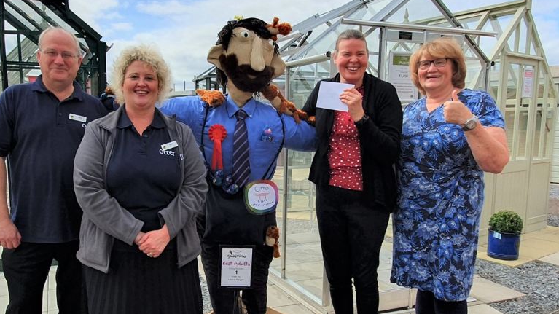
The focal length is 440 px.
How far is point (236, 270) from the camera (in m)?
2.46
